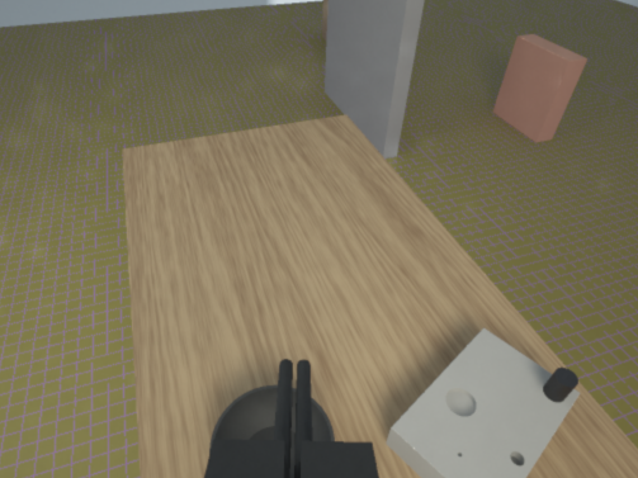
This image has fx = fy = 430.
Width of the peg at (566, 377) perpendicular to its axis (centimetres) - 2.4 cm
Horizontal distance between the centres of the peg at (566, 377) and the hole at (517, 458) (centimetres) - 10.0 cm
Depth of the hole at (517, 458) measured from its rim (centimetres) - 1.2 cm
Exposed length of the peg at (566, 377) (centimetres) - 3.5 cm
